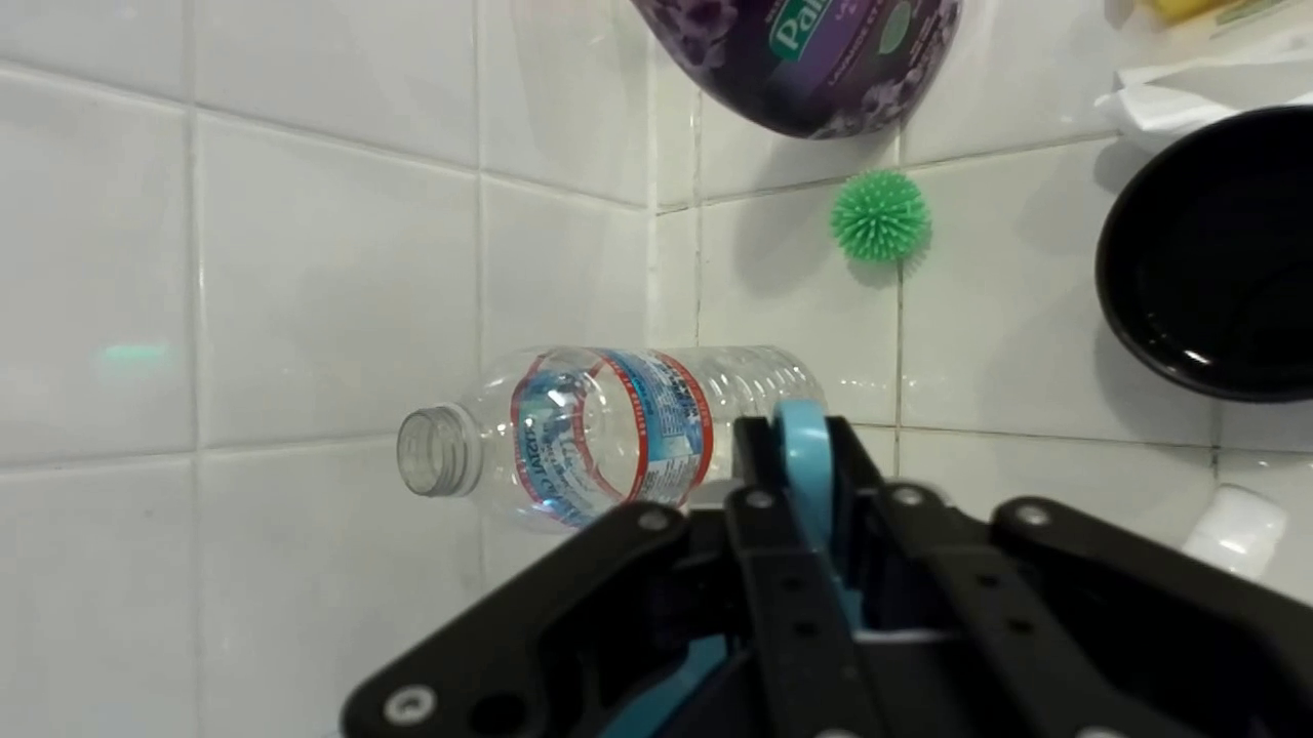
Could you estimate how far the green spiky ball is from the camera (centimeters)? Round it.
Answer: Approx. 30 cm
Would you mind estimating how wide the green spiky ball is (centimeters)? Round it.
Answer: Approx. 4 cm
